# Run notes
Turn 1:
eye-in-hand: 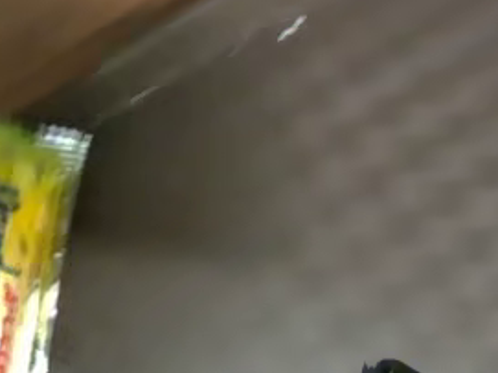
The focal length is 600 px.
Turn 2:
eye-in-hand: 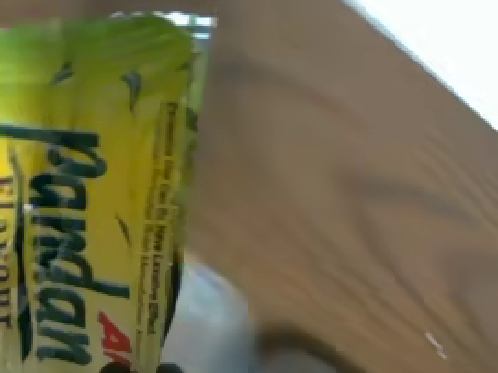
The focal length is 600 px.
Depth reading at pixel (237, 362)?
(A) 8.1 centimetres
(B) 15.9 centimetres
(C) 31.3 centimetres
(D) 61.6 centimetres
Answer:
C
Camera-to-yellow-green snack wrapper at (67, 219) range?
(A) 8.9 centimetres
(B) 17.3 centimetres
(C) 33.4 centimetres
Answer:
A
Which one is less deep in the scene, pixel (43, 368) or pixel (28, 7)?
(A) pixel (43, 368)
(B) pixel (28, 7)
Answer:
A
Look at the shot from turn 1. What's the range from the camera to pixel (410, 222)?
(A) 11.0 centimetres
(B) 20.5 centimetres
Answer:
B
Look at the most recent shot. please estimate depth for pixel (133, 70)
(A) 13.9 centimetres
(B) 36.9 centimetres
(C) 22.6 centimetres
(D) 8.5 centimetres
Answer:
D
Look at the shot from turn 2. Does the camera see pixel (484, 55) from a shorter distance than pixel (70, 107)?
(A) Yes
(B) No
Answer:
B
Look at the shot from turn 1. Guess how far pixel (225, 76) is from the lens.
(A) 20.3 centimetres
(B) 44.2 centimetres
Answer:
A
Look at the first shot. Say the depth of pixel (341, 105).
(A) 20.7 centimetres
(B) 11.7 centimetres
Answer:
A
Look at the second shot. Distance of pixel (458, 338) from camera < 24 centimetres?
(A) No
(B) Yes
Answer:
A
